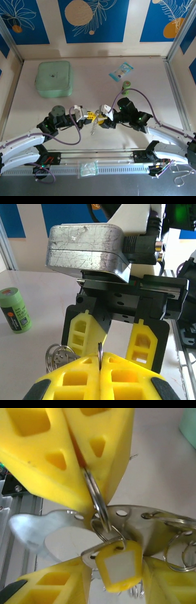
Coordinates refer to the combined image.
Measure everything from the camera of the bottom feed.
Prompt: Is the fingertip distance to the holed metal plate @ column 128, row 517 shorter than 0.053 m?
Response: yes

